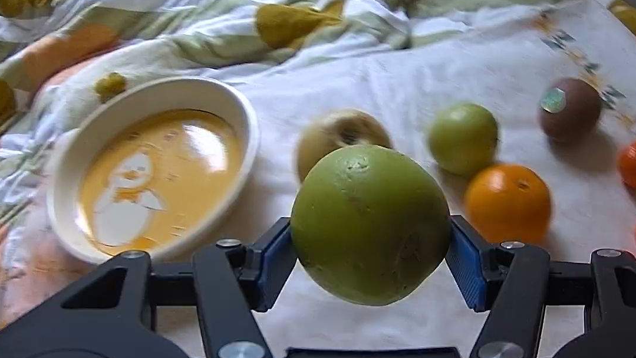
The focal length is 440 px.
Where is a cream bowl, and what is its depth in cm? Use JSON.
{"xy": [76, 163], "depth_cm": 33.1}
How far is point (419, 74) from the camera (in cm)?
40.8
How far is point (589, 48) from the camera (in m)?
0.419
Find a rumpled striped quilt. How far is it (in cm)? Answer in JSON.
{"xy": [253, 10], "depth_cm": 77.3}
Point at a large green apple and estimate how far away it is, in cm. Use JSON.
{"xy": [371, 225], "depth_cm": 11.6}
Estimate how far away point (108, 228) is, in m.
0.298
